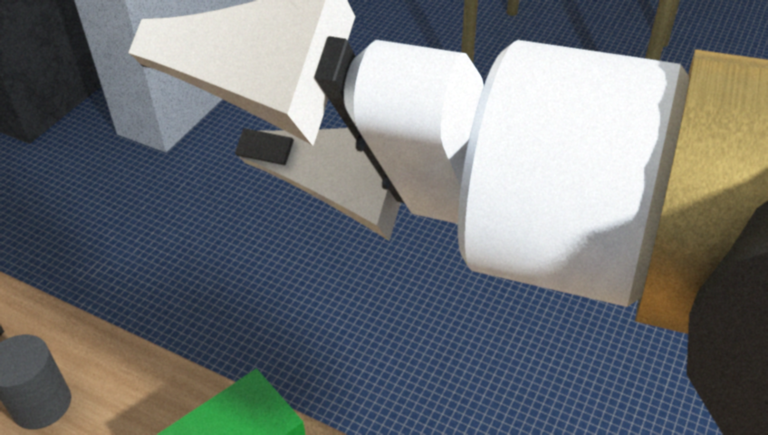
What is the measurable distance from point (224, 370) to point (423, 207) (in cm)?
117.1

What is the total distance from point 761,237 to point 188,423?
39.6 centimetres

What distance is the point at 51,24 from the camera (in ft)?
5.710

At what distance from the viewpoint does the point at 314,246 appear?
62.23 inches

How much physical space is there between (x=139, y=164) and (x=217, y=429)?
1.340 metres

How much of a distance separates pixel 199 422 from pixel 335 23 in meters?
0.347

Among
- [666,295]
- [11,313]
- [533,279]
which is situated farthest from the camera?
[11,313]

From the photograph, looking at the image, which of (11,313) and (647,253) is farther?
(11,313)

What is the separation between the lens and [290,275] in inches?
60.28

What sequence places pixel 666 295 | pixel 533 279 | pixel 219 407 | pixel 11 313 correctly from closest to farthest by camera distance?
1. pixel 666 295
2. pixel 533 279
3. pixel 219 407
4. pixel 11 313

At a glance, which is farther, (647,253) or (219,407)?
(219,407)

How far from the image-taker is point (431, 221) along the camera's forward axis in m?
1.621

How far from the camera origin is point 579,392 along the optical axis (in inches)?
53.03

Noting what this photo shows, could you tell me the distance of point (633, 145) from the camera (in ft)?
0.676

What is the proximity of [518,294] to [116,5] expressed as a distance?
906mm

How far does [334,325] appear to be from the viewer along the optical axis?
144.8 cm

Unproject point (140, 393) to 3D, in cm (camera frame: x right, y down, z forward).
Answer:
(-17.1, 12.4, 58.4)

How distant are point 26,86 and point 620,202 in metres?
1.750

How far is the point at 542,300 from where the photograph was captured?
1481 millimetres

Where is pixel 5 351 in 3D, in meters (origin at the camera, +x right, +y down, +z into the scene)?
(-0.249, 0.088, 0.547)

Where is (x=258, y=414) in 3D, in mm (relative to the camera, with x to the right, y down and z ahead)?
(-76, 120, 506)

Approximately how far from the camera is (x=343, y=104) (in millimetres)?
226
